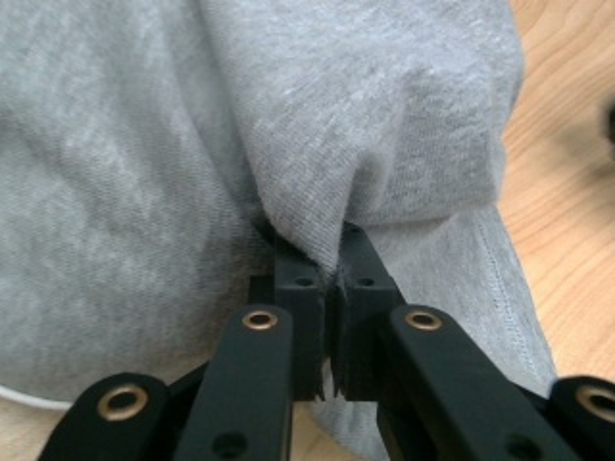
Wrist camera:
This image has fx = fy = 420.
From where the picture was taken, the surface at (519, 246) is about 0.194 metres away.
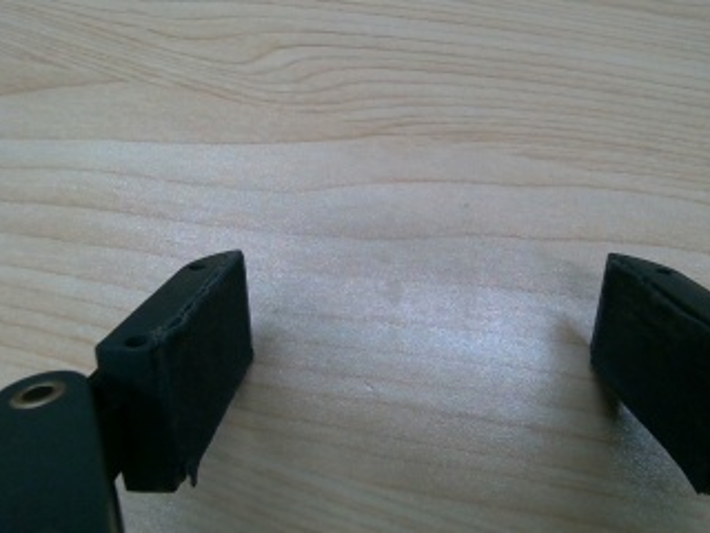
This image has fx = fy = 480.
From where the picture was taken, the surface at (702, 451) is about 0.064 metres away.
